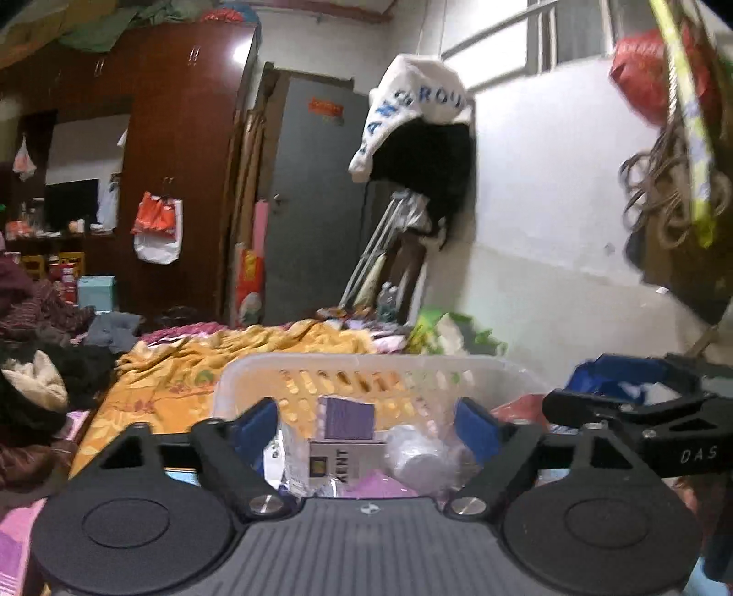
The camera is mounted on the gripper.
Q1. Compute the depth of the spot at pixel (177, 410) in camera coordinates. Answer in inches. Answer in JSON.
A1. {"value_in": 29.8}

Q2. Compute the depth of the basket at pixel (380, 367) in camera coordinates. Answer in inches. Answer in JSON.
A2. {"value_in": 12.1}

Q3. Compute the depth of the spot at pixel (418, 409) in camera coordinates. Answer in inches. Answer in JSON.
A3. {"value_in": 12.9}

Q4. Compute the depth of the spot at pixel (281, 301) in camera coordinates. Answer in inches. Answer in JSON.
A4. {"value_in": 104.6}

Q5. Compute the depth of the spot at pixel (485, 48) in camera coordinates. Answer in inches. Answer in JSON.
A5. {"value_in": 42.4}

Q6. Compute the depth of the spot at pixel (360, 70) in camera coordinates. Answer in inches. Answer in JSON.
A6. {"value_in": 92.5}

